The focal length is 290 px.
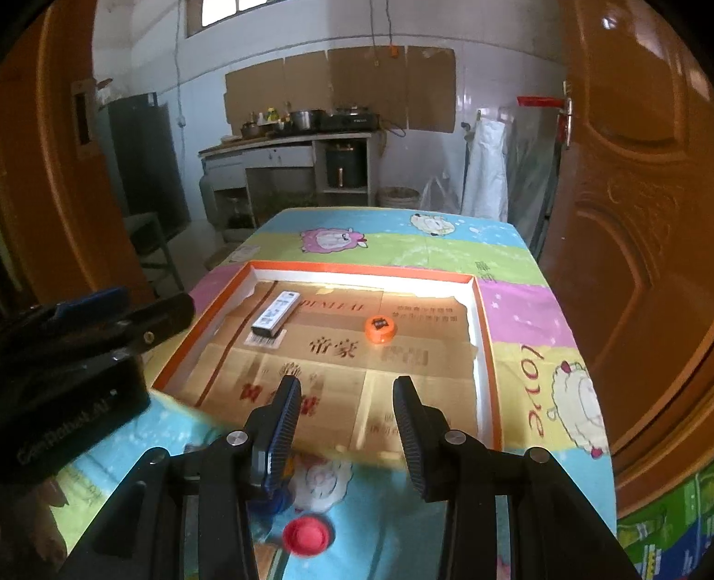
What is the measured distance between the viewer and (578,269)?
26.20 inches

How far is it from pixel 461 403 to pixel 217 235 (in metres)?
2.412

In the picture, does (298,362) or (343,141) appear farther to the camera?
(343,141)

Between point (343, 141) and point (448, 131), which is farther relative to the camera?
point (448, 131)

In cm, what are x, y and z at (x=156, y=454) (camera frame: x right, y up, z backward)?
(-5.9, -4.7, -5.8)

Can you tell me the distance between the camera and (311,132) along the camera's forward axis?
1.492m

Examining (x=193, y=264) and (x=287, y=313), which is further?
(x=193, y=264)

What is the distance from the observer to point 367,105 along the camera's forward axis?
5.666 feet

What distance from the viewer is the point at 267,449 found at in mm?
70

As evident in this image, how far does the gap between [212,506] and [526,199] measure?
5.426ft

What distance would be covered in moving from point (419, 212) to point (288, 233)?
278 mm

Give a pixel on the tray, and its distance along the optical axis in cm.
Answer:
(486, 358), 23.5 cm

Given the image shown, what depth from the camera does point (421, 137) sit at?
5.799 ft

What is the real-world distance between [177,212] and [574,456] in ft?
10.278

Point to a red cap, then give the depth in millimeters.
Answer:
[307, 534], 134 millimeters

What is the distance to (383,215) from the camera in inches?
22.79

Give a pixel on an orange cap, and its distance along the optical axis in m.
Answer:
[380,329], 0.277 m

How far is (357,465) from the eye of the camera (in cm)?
18.1

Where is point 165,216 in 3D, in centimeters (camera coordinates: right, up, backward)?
(-183.9, 74.6, -225.0)

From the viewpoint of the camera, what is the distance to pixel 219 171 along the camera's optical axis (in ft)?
5.569
